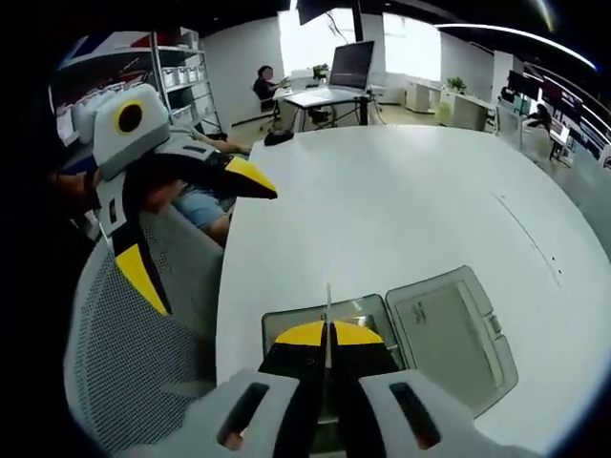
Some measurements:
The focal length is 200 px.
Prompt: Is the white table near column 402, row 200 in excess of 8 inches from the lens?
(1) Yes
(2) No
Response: 1

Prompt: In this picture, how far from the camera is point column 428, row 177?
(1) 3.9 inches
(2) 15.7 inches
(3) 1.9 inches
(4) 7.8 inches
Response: 2

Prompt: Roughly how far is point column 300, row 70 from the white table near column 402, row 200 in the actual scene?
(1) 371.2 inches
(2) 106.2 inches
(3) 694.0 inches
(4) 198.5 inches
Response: 2

